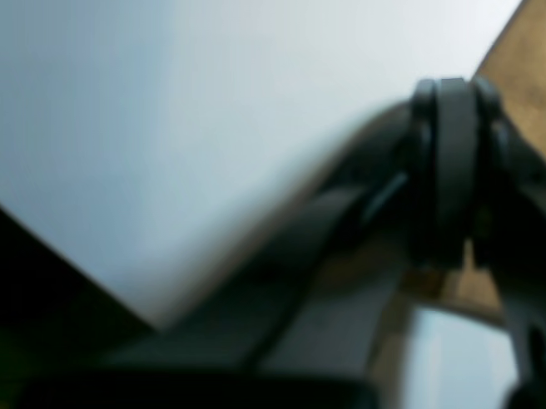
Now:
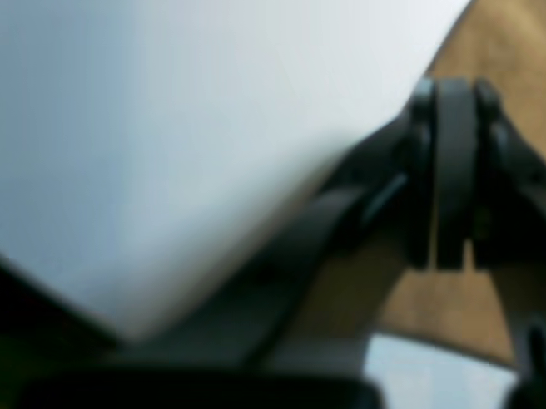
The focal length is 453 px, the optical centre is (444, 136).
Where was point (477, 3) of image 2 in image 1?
out of view
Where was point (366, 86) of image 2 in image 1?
[449, 14]
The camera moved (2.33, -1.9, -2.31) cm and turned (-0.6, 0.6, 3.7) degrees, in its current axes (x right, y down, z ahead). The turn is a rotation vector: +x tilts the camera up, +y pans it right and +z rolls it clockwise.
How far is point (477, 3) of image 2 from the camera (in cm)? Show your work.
In image 1: out of view, so can't triangulate
Depth: about 15.6 cm
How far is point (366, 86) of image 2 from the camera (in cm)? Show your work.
In image 1: (449, 14)
Lens distortion: small
Without the rotation = (449, 14) rotated by (0.6, -0.6, -3.7) degrees = (436, 9)
Shift in y = 9 - 86 = -77 px
Pixels from centre = 9 - 136 = -127 px
Depth = (focal length * move down - pixels from centre * move ahead) / shift = (453 * (-1.9) - (-127) * (-2.31)) / (-77) = (-860.7 - 293.37) / (-77) = -1154.07 / (-77) = 15.0 cm
